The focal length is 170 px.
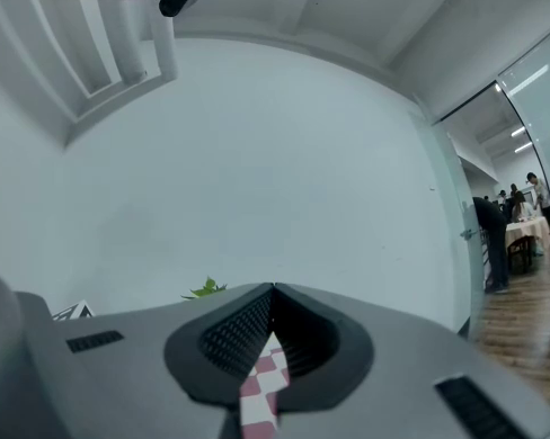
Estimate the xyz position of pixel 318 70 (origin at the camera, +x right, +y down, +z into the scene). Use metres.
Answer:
(0.305, -1.017, 0.891)

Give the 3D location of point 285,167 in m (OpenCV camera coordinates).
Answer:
(0.045, -0.216, 0.675)

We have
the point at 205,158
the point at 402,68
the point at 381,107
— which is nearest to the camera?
the point at 205,158

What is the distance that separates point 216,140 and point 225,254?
1.472ft

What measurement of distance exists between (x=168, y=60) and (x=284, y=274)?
1037mm

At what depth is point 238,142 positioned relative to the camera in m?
0.639

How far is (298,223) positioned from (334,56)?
71.97 inches

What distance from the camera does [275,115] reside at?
2.338 feet

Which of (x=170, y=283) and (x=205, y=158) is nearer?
(x=170, y=283)

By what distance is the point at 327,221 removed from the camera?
681mm

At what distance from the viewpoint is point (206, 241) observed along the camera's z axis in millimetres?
550

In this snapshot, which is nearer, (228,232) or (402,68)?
(228,232)

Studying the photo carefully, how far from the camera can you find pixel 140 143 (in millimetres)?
526

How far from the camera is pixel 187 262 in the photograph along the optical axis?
52.2 cm

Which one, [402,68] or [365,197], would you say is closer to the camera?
[365,197]

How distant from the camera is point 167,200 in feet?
1.748

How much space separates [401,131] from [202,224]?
145.8 cm

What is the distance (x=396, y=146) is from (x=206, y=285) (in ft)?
4.294

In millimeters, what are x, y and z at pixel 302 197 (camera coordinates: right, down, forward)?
(111, -87, 669)

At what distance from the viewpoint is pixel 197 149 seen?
0.589 metres

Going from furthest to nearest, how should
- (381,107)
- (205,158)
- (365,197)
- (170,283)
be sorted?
(381,107)
(365,197)
(205,158)
(170,283)

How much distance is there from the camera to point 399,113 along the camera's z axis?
42.07 inches

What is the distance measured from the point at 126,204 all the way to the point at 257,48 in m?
1.186
